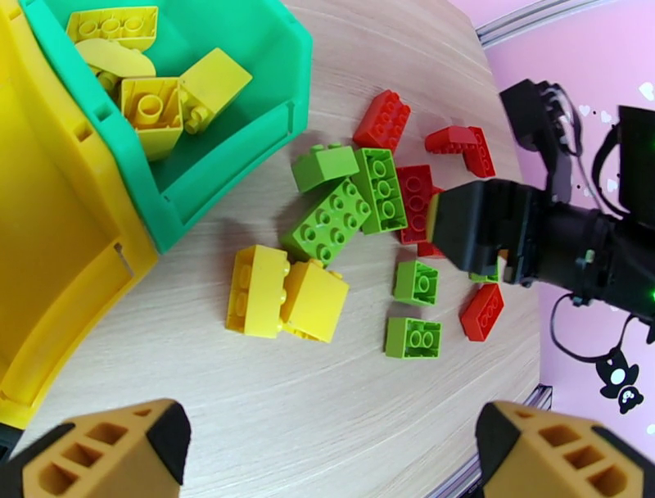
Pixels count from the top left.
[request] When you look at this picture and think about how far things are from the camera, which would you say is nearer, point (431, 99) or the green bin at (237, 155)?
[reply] The green bin at (237, 155)
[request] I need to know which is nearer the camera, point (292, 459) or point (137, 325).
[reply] Point (137, 325)
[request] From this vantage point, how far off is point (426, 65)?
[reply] Approx. 36.4 cm
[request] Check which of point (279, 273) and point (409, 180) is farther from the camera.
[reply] Point (409, 180)
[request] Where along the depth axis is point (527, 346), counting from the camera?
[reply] Approx. 45.2 cm
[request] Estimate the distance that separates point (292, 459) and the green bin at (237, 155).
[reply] Approx. 19.9 cm
